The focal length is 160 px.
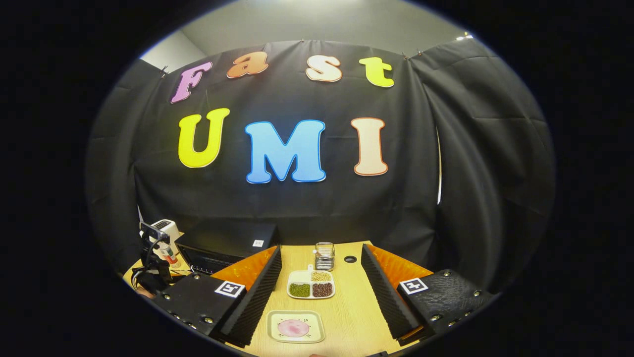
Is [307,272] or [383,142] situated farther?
[383,142]

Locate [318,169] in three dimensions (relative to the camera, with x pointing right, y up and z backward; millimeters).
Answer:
(2, 56, -640)

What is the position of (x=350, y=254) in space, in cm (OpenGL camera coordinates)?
(14.2, -36.5, -62.4)

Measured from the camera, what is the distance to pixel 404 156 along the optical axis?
0.66 metres

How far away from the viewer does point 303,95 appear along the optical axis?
0.59 meters

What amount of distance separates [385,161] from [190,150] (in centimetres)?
93.2

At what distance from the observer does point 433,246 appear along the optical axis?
63.3 centimetres

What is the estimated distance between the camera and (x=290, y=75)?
0.57m

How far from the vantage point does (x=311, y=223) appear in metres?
0.68

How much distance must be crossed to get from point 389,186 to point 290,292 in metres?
0.63

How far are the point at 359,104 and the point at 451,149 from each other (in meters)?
0.49

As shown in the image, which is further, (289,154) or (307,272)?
(289,154)

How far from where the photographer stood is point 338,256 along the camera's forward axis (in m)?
0.61

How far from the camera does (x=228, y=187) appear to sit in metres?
0.62

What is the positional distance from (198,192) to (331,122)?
720 mm

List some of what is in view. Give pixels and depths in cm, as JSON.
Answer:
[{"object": "electric oven", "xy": [223, 251], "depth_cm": 35.3}]

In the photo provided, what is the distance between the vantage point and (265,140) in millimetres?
602

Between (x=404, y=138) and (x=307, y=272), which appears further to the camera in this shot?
(x=404, y=138)
